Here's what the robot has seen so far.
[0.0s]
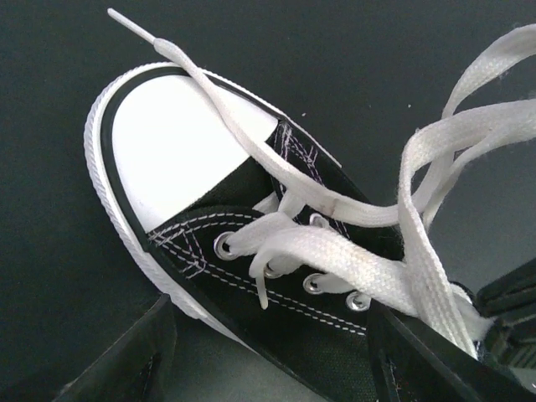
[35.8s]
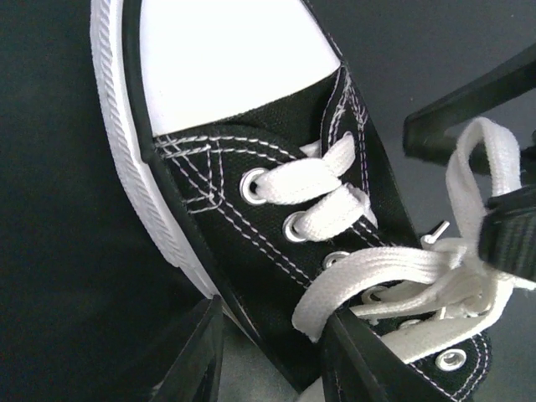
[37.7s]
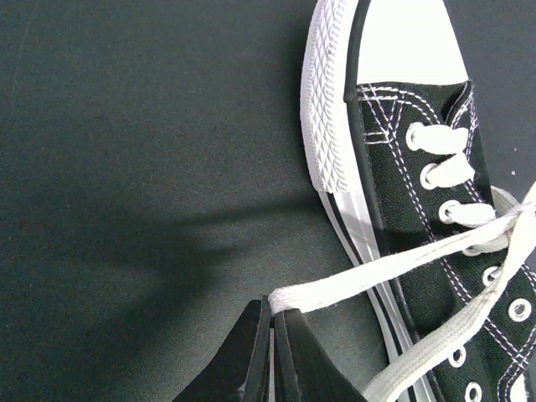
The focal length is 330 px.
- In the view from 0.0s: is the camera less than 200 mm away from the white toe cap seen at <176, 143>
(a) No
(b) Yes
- b
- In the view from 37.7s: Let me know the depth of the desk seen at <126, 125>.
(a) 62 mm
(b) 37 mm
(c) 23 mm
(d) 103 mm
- d
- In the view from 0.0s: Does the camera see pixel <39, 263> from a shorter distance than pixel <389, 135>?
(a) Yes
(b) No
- a
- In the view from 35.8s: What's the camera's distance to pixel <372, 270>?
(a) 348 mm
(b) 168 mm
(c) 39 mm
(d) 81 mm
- d
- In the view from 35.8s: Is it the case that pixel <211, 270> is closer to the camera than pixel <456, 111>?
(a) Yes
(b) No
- a
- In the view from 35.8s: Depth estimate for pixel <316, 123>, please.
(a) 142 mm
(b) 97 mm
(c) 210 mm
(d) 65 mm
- b
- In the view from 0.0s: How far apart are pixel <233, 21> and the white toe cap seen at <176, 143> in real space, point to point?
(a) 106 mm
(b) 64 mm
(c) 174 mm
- a
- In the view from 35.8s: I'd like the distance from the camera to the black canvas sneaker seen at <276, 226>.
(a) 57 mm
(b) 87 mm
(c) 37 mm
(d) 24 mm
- b
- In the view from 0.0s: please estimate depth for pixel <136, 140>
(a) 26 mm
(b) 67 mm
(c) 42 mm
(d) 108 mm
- d
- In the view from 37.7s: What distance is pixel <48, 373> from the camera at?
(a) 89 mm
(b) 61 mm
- a
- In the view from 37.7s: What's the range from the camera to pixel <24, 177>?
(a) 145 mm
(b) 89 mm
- b
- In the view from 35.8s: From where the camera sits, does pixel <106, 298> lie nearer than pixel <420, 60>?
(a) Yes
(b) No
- a
